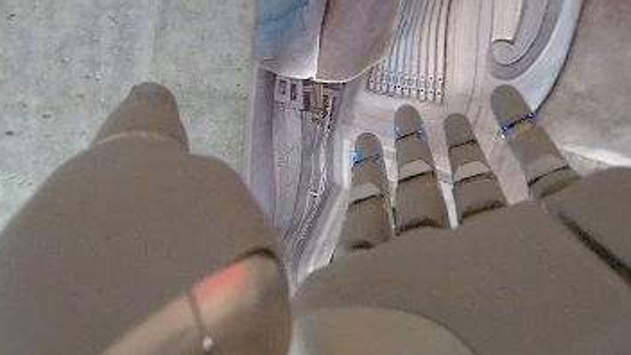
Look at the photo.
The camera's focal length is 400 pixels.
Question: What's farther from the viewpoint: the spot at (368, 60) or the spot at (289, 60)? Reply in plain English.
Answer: Checking the spot at (368, 60) against the spot at (289, 60), the farther from the camera turns out to be the spot at (289, 60).

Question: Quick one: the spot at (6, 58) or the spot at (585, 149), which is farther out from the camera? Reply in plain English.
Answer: Of the spot at (585, 149) and the spot at (6, 58), the camera is farther from the spot at (6, 58).

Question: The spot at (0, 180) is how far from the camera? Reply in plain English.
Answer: Seen from the camera, the spot at (0, 180) lies at a depth of 724 millimetres.

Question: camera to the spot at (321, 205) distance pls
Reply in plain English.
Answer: The photo places the spot at (321, 205) at a depth of 778 millimetres.

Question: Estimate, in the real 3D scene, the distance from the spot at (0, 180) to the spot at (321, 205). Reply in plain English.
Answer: The direct distance between the spot at (0, 180) and the spot at (321, 205) works out to 555 millimetres.

